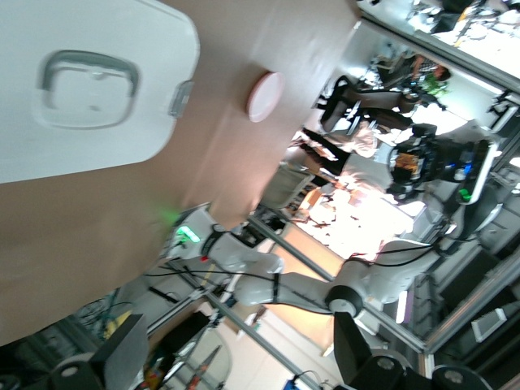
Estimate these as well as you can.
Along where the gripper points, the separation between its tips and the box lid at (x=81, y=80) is 0.206m.
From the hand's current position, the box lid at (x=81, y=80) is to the left.
